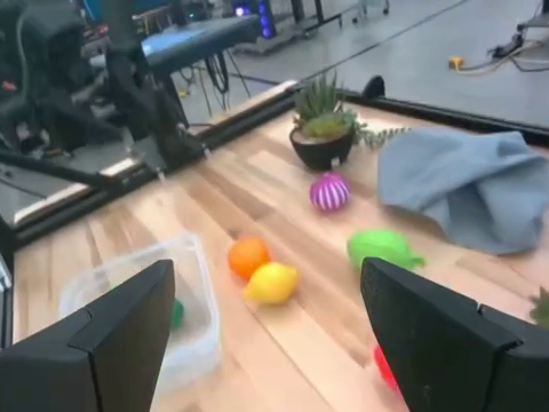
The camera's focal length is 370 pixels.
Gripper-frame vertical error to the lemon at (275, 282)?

Down: 15.7 cm

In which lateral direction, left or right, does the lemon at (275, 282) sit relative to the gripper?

Right

